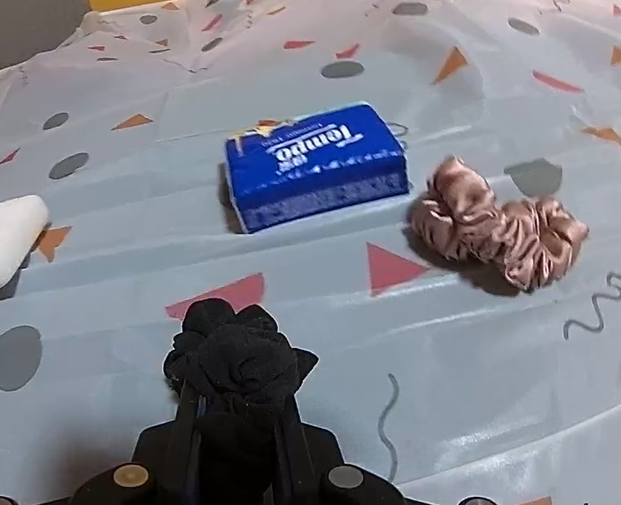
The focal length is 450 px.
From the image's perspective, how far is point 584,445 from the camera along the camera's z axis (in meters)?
0.107

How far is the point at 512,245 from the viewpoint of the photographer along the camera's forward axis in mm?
143

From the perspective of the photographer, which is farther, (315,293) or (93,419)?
(315,293)

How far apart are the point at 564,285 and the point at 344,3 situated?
378 millimetres

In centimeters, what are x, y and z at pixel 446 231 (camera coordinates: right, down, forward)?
(5.0, -0.8, 15.8)

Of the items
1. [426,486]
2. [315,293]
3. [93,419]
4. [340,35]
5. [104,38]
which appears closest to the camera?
[426,486]

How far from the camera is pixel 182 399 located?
0.331 ft

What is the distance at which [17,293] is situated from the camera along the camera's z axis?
17.9 centimetres

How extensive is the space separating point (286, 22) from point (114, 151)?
28.0 cm

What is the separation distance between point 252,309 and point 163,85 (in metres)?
0.358

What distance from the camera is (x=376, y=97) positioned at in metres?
0.264

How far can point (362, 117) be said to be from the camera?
19.6cm

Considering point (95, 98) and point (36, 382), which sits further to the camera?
point (95, 98)

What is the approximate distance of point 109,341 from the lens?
0.154 meters

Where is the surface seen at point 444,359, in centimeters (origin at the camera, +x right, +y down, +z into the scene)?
(4.4, 3.3, 13.6)

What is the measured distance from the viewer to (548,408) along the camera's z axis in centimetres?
11.8

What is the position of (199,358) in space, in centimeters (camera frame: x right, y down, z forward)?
(-2.8, 2.7, 10.9)

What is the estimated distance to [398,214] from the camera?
18.5 centimetres

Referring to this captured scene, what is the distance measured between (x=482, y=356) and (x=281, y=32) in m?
0.411

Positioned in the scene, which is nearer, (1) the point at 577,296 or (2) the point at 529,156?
(1) the point at 577,296

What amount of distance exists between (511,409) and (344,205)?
106 mm

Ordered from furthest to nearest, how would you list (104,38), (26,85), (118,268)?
(104,38)
(26,85)
(118,268)

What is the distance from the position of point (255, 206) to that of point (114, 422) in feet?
0.324
